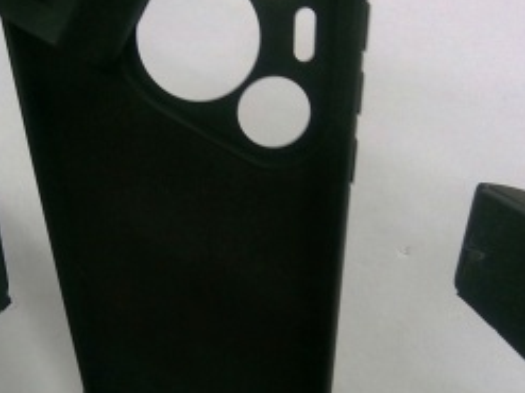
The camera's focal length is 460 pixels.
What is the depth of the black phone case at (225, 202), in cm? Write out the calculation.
Physical size: about 7.7 cm
Edges: (42, 194), (348, 208)
Size in pixels = sqrt((348 - 42)^2 + (208 - 194)^2) = 306 px
Distance = focal length * physical size / size in pixels = 460 * 7.7 / 306 = 11.6 cm
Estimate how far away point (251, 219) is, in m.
0.117
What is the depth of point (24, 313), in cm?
22.5
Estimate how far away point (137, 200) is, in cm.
11.7
